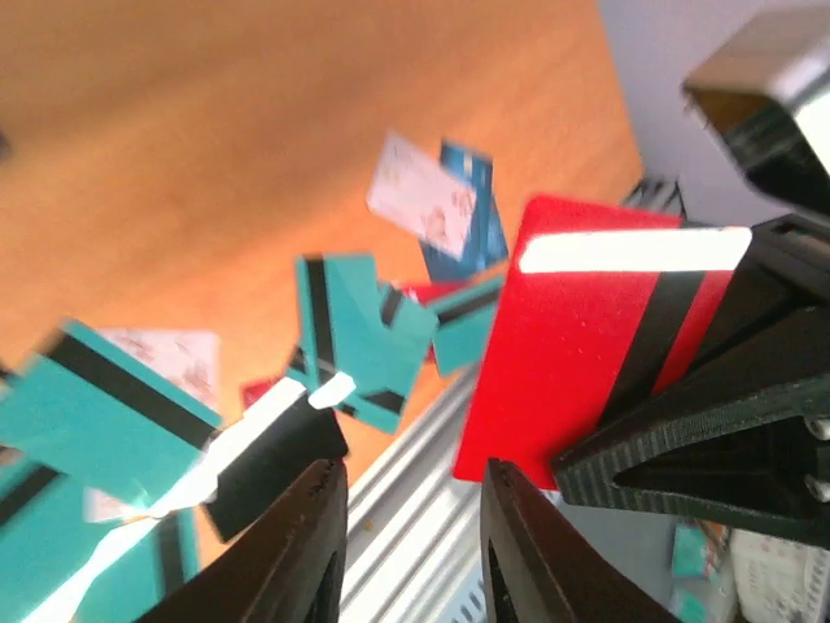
Query: If a tool sits on the right side of the teal credit card seen at (87, 412) in the camera's view and pushes it sideways, will the teal credit card seen at (87, 412) move away from the gripper?
Result: Yes.
Query: Suppose the red card seen at (584, 343) gets packed so it sits right over the teal credit card seen at (87, 412). In the photo, does the red card seen at (584, 343) move right or left?
Result: Left.
Query: Someone says the teal credit card seen at (87, 412) is farther from the camera than the red card seen at (584, 343). Are they right?
Result: Yes.
